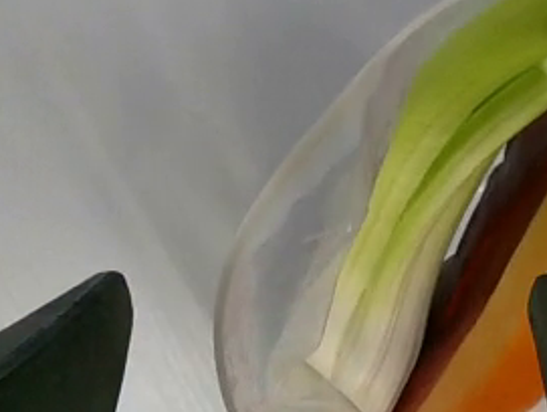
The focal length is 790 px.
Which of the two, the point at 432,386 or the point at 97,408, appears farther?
the point at 432,386

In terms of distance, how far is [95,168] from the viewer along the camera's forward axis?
36.2cm

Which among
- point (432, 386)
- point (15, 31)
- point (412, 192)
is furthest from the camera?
point (15, 31)

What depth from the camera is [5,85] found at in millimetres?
355

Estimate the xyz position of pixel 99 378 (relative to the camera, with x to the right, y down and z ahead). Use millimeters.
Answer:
(-29, 29, 135)

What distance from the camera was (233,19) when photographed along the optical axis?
0.36 metres

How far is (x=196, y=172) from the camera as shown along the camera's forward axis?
0.37 meters

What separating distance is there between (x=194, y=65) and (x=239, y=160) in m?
0.05

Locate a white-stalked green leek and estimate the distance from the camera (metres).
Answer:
(495,140), 0.212 metres

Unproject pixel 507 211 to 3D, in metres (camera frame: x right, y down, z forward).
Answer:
(0.079, 0.002, 0.259)

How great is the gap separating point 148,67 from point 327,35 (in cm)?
8.4

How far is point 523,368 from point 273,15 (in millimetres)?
197

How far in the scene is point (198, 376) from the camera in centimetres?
37.3

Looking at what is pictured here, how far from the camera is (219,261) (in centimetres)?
37.1

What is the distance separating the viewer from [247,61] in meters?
0.37

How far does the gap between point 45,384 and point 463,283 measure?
0.656 ft

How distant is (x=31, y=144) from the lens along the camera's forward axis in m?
0.36
